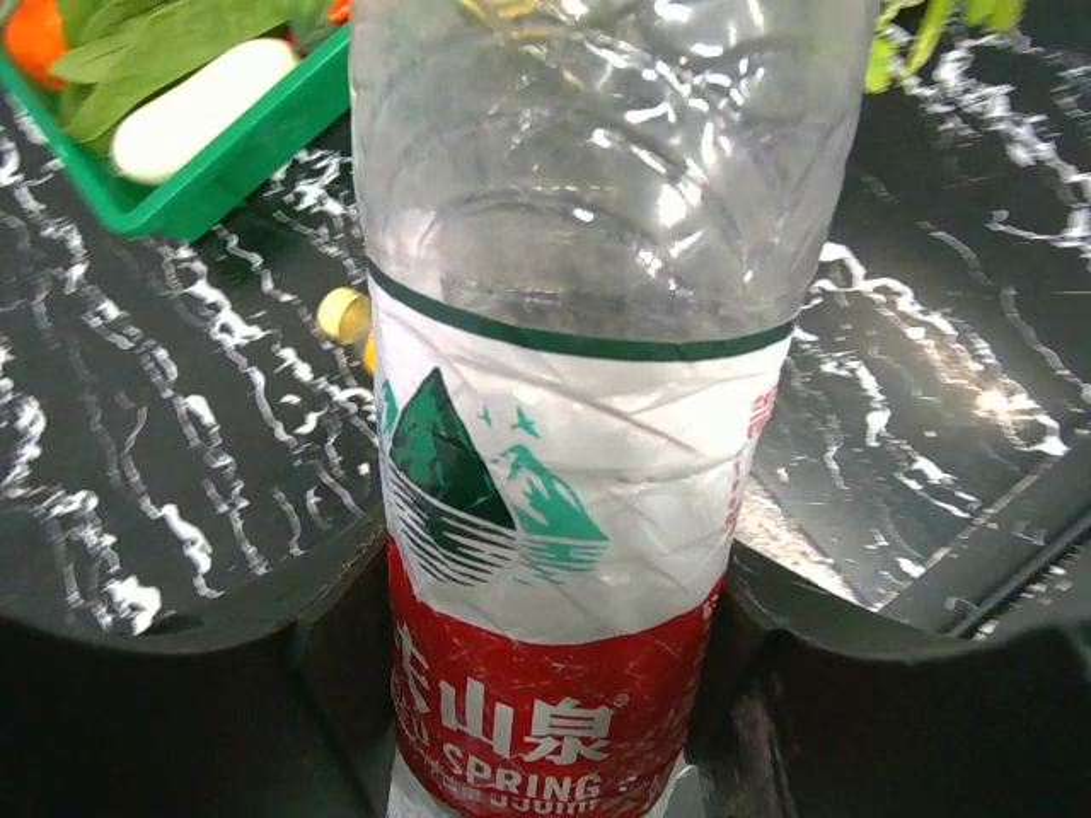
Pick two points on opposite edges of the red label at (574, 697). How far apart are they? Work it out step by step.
Real size ~ 4.4 cm
Endpoints: (395, 674), (689, 712)
Size in pixels = sqrt((689 - 395)**2 + (712 - 674)**2) = 296 px
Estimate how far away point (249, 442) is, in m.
0.431
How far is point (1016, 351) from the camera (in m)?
0.381
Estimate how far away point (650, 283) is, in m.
0.065
